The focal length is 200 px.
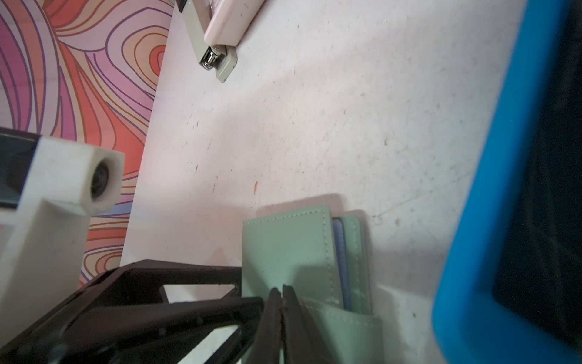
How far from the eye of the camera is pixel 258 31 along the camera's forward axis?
20.3cm

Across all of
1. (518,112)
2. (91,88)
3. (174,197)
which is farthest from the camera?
(91,88)

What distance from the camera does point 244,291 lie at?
0.416 ft

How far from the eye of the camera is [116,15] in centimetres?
50.0

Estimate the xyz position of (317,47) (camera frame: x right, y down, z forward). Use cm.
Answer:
(2.7, -8.7, 14.1)

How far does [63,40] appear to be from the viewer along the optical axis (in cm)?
43.7

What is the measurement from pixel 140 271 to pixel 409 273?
0.481ft

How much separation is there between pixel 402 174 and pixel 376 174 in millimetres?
11

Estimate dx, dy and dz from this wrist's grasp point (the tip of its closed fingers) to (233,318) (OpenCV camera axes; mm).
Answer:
(-21, 12, 6)

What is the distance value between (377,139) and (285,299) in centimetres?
8.1

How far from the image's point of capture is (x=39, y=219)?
3.29 inches

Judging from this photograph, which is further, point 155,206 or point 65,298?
point 155,206

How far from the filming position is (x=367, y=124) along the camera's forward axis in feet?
0.348

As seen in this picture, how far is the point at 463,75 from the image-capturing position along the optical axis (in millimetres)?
82

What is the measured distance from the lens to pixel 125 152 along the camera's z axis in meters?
0.512

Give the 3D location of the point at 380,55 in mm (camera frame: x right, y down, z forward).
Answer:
(54, -62, 108)

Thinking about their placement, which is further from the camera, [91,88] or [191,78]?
[91,88]

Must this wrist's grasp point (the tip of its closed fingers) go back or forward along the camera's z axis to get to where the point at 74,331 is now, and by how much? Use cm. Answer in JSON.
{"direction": "back", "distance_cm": 1.8}

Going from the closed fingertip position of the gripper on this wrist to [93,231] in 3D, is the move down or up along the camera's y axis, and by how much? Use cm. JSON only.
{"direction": "down", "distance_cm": 5.8}

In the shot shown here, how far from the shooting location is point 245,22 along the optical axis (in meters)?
0.207

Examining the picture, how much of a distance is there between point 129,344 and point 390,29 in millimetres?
180

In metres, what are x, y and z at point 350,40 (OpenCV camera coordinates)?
(0.043, -0.080, 0.123)

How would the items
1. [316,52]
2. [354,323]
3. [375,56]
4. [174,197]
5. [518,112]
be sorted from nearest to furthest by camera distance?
[518,112] → [354,323] → [375,56] → [316,52] → [174,197]

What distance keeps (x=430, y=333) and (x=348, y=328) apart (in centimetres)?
3.0

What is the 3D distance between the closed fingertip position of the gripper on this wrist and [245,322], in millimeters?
24

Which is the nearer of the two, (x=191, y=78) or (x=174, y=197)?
(x=174, y=197)

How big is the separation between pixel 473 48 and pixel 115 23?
2.324 feet
